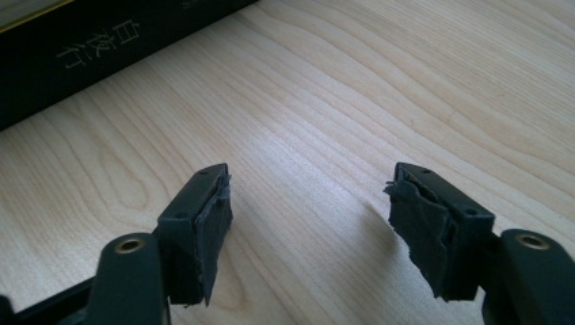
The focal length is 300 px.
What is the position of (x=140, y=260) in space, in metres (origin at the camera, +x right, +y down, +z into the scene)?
(-0.028, 0.019, 0.056)

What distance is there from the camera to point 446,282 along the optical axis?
67mm

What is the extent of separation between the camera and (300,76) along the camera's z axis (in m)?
0.14

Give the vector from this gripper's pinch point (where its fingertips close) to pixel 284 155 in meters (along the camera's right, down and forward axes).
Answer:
(-0.010, -0.010, 0.009)

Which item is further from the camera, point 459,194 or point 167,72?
point 167,72

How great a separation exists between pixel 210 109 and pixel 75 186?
0.06 metres

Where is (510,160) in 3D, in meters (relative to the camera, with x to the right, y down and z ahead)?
(0.096, -0.001, 0.126)

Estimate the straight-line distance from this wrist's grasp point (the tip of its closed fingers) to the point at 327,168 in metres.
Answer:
0.01

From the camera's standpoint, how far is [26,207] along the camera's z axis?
0.10m

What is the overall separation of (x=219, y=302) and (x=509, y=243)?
8.0 cm

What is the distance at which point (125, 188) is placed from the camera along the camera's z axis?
0.11m

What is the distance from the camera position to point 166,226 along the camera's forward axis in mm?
61

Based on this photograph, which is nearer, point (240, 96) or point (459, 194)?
point (459, 194)

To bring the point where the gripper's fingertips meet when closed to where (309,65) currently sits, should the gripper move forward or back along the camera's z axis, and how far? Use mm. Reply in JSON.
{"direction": "forward", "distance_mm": 33}

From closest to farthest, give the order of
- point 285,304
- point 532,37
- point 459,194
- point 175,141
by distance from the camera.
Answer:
point 459,194 → point 285,304 → point 175,141 → point 532,37

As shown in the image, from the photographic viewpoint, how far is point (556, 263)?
0.06 meters

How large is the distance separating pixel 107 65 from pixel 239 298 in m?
0.11

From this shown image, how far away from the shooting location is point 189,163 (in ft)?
0.38

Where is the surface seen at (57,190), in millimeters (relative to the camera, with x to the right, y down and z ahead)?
(-85, 10, 108)

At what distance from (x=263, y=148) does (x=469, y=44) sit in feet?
0.43

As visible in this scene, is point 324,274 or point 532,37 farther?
point 532,37

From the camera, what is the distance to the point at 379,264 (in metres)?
0.10

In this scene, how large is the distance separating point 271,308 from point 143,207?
0.06 metres

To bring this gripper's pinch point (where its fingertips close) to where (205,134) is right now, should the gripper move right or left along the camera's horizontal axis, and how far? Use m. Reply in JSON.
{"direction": "left", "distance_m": 0.043}

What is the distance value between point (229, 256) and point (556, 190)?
0.13 metres

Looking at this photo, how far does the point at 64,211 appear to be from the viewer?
0.342 feet

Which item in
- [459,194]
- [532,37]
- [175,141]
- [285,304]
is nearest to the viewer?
[459,194]
